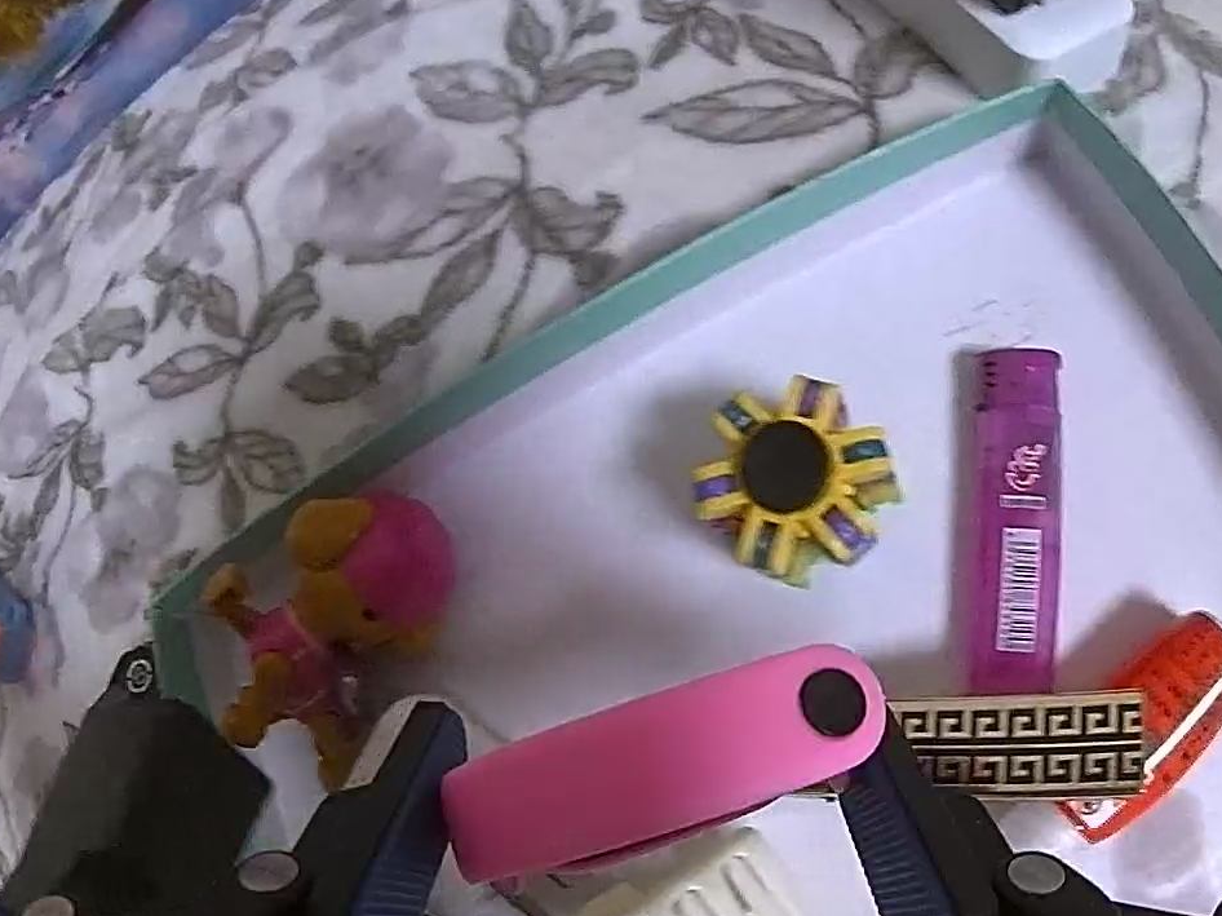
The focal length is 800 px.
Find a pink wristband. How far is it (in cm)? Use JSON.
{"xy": [610, 784], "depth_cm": 8.4}
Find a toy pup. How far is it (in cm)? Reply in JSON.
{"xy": [372, 557], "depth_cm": 17.6}
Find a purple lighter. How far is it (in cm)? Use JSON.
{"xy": [1012, 504], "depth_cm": 15.9}
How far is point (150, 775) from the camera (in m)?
0.112
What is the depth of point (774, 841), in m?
0.171
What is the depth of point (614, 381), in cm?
20.3
